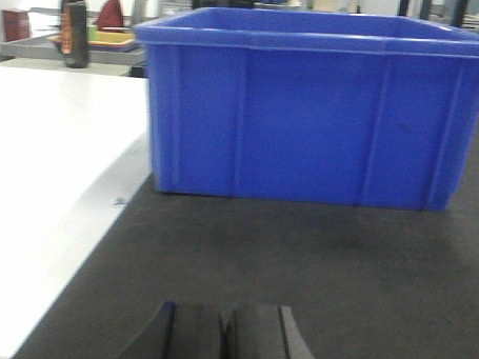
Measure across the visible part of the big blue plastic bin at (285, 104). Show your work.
Actual span ≈ 31.5 cm
Endpoints: (149, 95), (476, 117)
Span in pixels = √((476 - 149)² + (117 - 95)²) = 328 px
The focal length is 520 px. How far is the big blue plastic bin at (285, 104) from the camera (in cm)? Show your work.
Distance from the camera = focal length · actual span / span in pixels = 520 · 31.5 / 328 = 49.9 cm
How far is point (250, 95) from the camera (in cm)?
50.3
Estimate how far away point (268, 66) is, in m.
0.487
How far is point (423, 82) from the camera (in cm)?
48.5
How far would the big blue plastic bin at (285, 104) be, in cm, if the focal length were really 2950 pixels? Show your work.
Distance from the camera = focal length · actual span / span in pixels = 2950 · 31.5 / 328 = 283.3 cm
